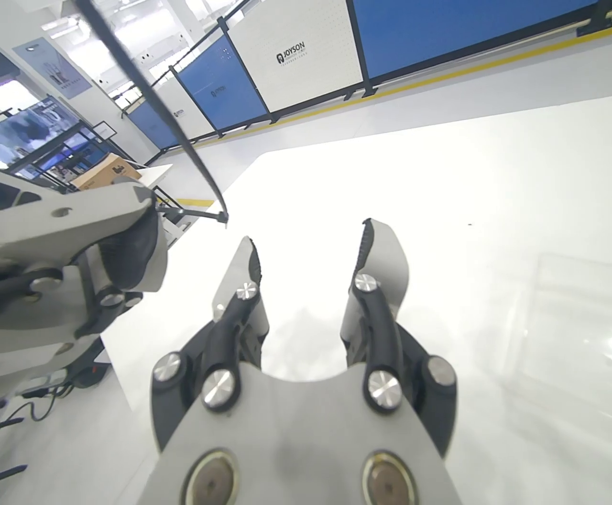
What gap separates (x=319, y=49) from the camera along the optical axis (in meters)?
2.020

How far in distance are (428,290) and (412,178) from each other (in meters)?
0.174

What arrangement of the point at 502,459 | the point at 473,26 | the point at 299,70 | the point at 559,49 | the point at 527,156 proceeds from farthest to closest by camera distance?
1. the point at 299,70
2. the point at 473,26
3. the point at 559,49
4. the point at 527,156
5. the point at 502,459

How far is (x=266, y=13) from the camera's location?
1.981 metres

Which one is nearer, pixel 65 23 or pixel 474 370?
pixel 474 370

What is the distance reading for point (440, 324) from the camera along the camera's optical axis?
0.193 meters

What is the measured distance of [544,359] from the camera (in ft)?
0.505

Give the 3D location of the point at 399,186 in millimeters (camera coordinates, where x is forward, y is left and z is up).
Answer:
(317, -132, 80)

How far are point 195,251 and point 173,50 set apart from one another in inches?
199.14

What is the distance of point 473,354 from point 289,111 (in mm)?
3060

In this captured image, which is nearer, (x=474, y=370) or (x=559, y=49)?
(x=474, y=370)

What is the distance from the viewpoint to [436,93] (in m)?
1.584

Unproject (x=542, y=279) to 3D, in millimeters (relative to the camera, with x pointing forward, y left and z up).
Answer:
(183, -196, -32)

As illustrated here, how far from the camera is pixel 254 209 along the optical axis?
45.8 cm

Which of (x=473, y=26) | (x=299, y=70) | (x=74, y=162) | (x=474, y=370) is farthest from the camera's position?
(x=74, y=162)

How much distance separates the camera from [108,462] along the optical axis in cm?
104.2

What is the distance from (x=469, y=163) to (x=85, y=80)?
5.871 m

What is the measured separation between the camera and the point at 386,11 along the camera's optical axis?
5.388 ft

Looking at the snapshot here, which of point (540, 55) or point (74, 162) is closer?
point (540, 55)

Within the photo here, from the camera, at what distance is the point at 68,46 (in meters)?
3.447

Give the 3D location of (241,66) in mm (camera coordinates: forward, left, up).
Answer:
(2487, 797, 2027)

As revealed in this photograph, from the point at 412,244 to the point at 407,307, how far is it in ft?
0.253

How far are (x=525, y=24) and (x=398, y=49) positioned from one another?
800 mm
